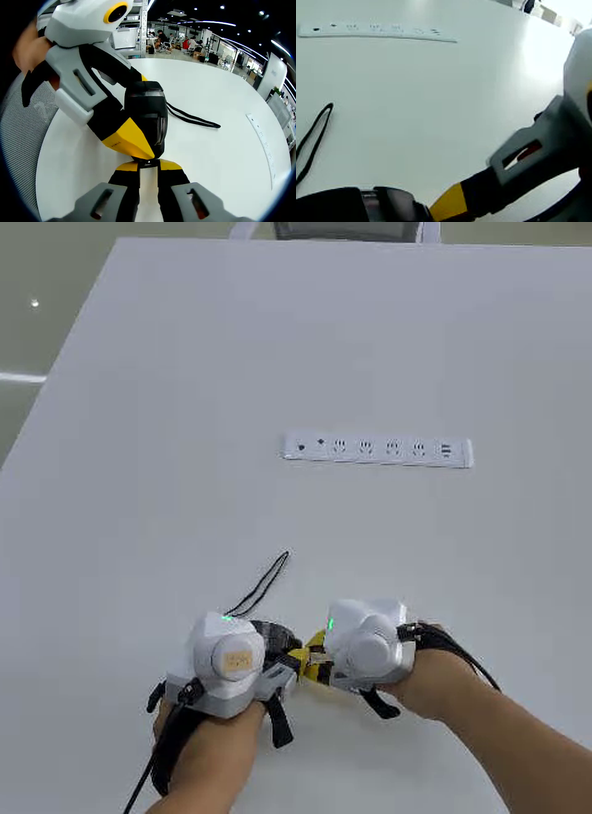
i need the depth for point 430,118
Use inches. -> 10.2 inches
Give the depth of point 314,7 relative to the camera. Use inches. -> 16.1 inches
i need the depth for point 491,118
Use inches. -> 11.9 inches
What's the distance to point 535,102 from the camera position? Use inches. -> 15.5 inches
Which of the two, point 500,60 or point 503,31, is further from the camera? -> point 503,31
Tell me the distance from the viewpoint to point 366,212. Use inches. -> 2.9 inches
How long would a straight line from point 430,118 to point 491,118 be? Use inches. -> 3.4 inches
How far apart, point to point, are point 535,102 and point 314,7? Use inches. -> 18.0 inches
